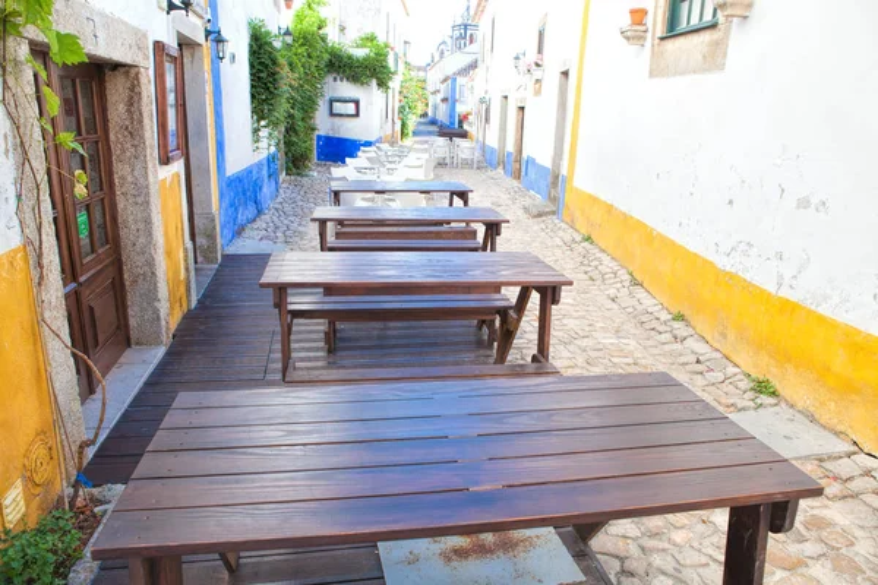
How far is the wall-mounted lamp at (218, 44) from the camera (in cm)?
667.0
